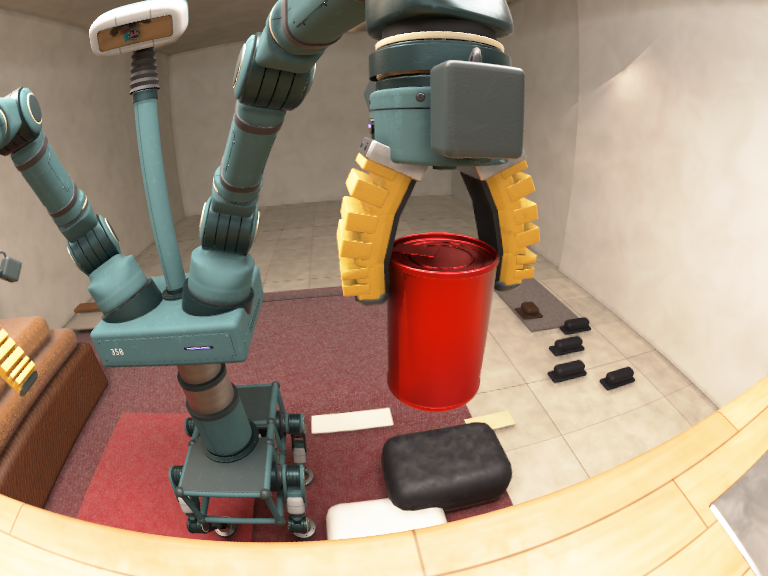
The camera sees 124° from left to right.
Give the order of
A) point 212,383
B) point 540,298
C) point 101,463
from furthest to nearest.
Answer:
point 540,298, point 101,463, point 212,383

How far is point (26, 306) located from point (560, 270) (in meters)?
4.972

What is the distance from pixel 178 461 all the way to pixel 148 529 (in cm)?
39.2

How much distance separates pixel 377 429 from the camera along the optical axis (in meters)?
1.621

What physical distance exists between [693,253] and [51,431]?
12.606ft

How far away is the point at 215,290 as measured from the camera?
656mm

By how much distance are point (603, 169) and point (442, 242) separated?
3000mm

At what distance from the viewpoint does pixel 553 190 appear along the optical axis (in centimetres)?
326.3

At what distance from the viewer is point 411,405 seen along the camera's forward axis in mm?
203

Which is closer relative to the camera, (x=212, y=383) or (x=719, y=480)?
(x=719, y=480)

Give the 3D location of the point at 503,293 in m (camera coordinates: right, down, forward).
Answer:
(0.998, 0.046, 2.852)

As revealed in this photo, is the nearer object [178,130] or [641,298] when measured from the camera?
[641,298]

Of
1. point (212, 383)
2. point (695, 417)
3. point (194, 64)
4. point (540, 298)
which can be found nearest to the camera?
point (212, 383)

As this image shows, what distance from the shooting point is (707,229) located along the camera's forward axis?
151.9cm

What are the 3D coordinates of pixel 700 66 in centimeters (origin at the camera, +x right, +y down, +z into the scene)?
(194.1, -135.8, 124.0)

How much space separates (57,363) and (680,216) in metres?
3.874

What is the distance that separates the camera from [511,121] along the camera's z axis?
4.46 inches

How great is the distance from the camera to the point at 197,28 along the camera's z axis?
11.319 ft

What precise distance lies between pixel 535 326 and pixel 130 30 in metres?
2.632

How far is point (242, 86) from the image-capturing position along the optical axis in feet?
1.156

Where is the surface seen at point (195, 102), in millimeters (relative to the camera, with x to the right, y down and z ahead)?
(-3208, -3157, 4878)

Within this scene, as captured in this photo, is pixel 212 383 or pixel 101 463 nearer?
pixel 212 383

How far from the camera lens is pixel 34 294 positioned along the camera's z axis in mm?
2007
